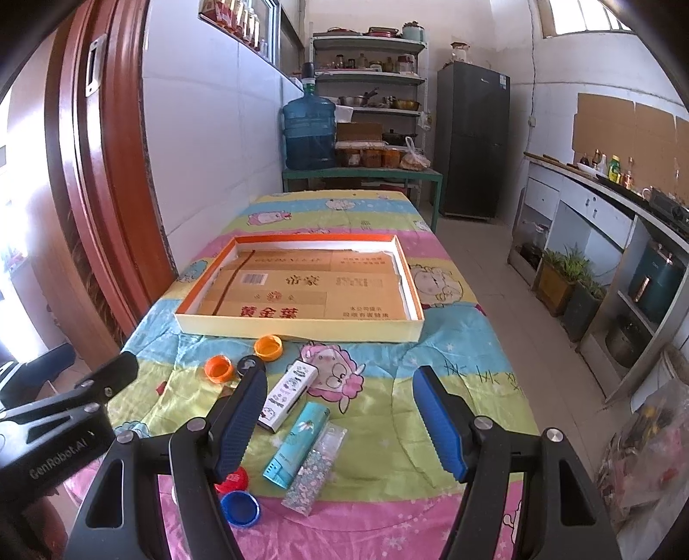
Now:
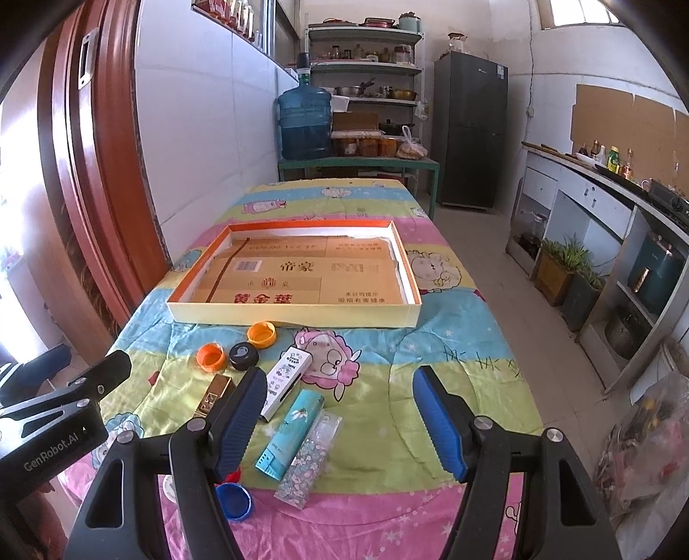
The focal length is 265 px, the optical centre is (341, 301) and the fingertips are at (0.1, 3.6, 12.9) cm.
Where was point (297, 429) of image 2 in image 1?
[304, 440]
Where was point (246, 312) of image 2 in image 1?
[253, 325]
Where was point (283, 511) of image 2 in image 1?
[289, 518]
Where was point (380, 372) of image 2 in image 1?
[383, 385]
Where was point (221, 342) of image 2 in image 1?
[228, 354]
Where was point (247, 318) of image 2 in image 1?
[254, 331]
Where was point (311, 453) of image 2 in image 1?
[317, 463]
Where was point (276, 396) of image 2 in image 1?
[283, 409]
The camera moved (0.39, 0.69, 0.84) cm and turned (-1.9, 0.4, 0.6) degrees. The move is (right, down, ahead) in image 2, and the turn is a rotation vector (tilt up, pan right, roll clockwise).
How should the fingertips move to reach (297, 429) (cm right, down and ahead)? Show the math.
Match in image 1: (304, 440)
Lens distortion: too large to triangulate
Depth ~ 18.7 cm
Right of the camera ~ -3.4 cm
Down from the camera ~ 9.9 cm
From the fingertips = (right, down, depth) - fingertips = (-3.4, 9.9, 18.7) - (0.1, 3.6, 12.9) = (-3.5, 6.3, 5.8) cm
Would the fingertips close on that exact spot? no
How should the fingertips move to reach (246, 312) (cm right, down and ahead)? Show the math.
Match in image 1: (253, 325)
Lens distortion: small
With the camera's turn undone = (253, 325) rotated by (1.9, -0.4, -0.6) degrees = (251, 317)
Disparity in x = 251 - 246 = 5 px, too small to triangulate
Depth ~ 27.5 cm
Right of the camera ~ -10.3 cm
Down from the camera ~ 1.2 cm
From the fingertips = (right, down, depth) - fingertips = (-10.3, 1.2, 27.5) - (0.1, 3.6, 12.9) = (-10.4, -2.4, 14.6) cm
Would the fingertips close on that exact spot? no
